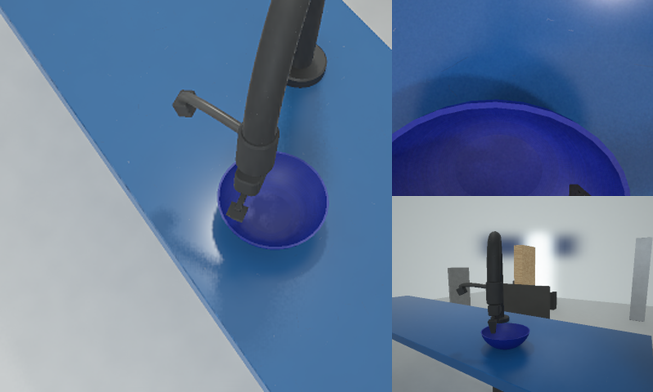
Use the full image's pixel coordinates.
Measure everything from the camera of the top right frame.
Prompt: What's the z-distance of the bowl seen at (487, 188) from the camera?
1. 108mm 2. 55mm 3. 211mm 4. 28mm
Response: 3

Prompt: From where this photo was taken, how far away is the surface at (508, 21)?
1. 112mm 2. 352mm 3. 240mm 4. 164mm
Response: 4

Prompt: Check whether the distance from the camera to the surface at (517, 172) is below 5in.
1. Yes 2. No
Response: 2

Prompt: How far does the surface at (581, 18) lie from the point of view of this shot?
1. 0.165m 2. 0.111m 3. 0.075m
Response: 1

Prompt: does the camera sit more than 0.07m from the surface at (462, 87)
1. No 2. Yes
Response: 2

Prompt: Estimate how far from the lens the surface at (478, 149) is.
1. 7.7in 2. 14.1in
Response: 1

